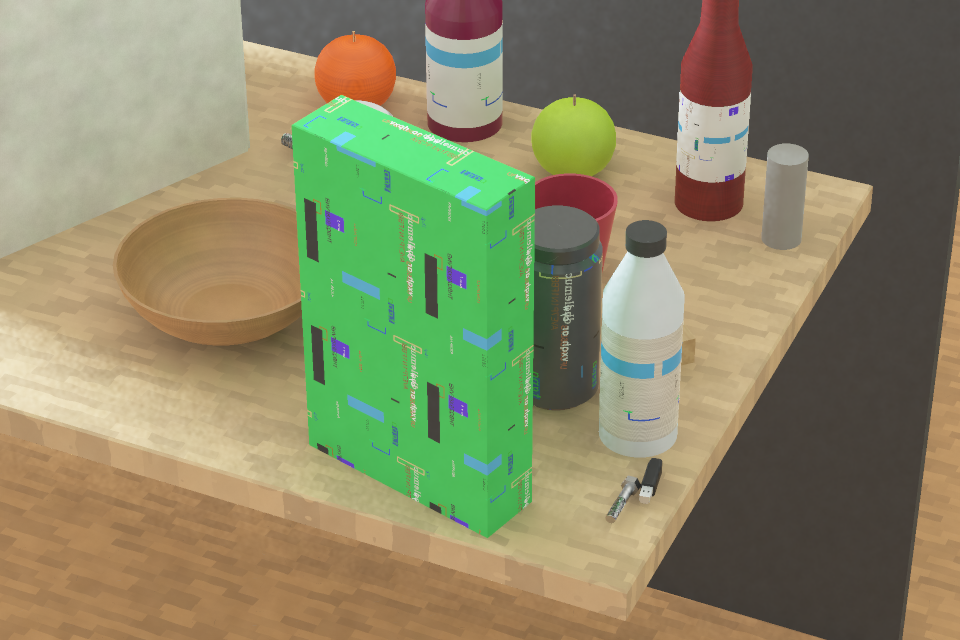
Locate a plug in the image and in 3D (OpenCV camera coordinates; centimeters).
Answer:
[650,480], at (12.7, 11.9, 188.2)

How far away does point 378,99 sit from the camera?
230.6 cm

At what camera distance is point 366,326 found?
1.822 meters

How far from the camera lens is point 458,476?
6.020 feet

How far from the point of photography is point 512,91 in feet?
8.921

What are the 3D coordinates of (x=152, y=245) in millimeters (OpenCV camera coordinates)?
(-271, -62, 2094)

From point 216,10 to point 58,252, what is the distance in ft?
0.817

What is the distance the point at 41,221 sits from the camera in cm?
215.6

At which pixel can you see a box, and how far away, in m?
[417,311], 1.776 m

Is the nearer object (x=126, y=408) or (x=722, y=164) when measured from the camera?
(x=126, y=408)

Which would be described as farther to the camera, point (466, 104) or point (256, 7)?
point (256, 7)

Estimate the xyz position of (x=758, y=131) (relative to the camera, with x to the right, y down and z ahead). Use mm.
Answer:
(288, -195, 2614)

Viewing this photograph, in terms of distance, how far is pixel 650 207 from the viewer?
2.204 metres

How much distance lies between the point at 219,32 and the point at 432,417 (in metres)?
0.527

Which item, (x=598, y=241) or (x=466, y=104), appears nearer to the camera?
(x=598, y=241)

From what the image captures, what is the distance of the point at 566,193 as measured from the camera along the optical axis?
211.3 centimetres

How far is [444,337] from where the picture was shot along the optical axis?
5.809 feet

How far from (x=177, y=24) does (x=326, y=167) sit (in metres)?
0.445

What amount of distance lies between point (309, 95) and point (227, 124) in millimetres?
133
